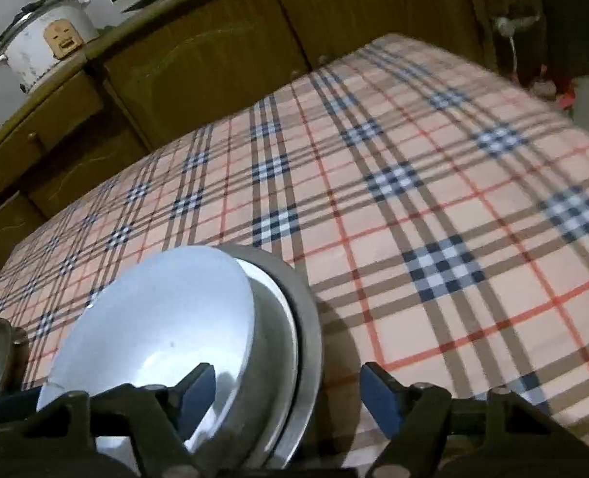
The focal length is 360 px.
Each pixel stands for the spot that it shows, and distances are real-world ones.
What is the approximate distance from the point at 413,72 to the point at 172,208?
1.133 ft

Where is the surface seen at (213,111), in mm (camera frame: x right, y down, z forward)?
(-164, -267, 701)

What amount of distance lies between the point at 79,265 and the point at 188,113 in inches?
16.54

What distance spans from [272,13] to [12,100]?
1143mm

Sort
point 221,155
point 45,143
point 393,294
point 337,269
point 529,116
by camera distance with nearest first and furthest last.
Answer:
1. point 393,294
2. point 337,269
3. point 529,116
4. point 221,155
5. point 45,143

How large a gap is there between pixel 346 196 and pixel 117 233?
29.3 centimetres

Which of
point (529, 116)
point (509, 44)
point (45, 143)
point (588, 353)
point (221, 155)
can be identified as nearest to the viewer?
point (588, 353)

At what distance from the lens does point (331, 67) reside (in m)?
0.561

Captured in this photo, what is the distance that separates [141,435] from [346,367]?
0.130m

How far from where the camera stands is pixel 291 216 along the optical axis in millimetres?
292

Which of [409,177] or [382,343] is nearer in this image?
[382,343]

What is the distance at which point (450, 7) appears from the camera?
0.568 m

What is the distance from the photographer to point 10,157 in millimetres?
672

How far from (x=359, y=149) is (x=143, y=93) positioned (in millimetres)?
542

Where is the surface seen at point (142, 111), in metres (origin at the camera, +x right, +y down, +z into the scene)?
(-0.318, -0.279, 0.686)

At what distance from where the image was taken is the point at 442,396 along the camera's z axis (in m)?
0.081

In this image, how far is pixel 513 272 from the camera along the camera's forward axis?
175 mm

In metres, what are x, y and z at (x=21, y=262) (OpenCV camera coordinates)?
(-0.518, 0.027, 0.543)

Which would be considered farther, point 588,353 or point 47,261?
point 47,261

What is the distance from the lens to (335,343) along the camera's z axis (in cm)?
18.9

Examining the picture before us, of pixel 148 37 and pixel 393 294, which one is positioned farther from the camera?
pixel 148 37

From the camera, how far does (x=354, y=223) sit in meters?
0.256

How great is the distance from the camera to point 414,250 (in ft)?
0.707
